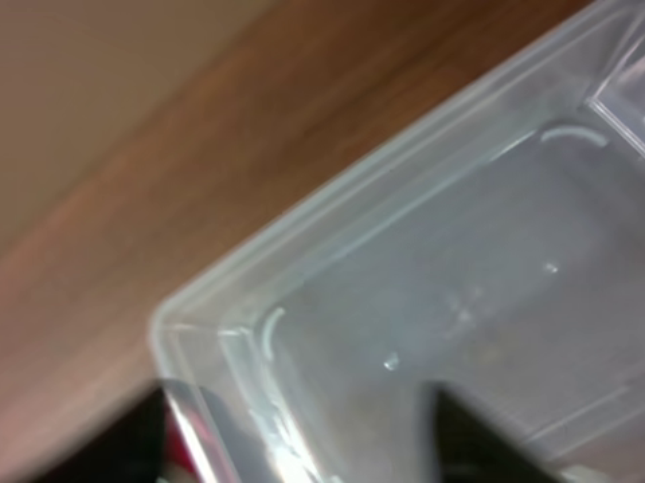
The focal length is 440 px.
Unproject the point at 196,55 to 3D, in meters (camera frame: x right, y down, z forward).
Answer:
(-0.105, -0.156, 0.358)

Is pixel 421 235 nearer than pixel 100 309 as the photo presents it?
Yes

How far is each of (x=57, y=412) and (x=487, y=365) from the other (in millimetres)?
355

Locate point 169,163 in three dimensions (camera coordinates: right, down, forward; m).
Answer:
(-0.137, -0.070, 0.382)

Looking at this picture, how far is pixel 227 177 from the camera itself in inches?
14.35

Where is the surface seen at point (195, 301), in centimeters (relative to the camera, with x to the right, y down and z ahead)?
(-7.3, 3.4, 24.6)

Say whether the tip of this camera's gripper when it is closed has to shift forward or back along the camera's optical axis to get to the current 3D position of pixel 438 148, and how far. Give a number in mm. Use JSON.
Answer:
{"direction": "forward", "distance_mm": 158}

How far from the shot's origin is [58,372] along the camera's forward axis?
0.375 m

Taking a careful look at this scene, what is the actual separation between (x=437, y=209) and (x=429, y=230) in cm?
1.6

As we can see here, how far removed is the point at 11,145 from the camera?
0.318 m

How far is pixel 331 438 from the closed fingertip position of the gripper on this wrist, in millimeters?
232

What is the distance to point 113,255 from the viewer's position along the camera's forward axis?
1.249 ft

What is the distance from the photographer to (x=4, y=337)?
0.397m

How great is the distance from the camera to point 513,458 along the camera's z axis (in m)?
0.063

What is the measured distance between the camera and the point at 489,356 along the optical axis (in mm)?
290

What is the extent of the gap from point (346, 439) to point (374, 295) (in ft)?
0.330

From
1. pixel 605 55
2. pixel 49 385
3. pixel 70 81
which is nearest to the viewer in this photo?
pixel 605 55

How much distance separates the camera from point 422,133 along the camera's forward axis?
0.750 feet

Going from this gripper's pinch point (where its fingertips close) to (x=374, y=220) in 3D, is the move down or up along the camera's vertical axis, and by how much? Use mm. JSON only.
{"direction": "up", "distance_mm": 50}

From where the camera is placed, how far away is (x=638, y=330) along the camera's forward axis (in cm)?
27.2

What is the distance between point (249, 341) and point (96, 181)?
217 mm

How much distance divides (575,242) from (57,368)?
0.426 metres

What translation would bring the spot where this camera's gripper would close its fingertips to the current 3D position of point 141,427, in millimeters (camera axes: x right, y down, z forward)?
(-24, -5, -26)

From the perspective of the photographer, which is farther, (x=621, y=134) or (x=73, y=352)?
(x=73, y=352)

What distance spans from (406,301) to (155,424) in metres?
0.252

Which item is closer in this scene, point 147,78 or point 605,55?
point 605,55

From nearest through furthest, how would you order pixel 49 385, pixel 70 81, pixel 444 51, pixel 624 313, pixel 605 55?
pixel 605 55 < pixel 624 313 < pixel 70 81 < pixel 444 51 < pixel 49 385
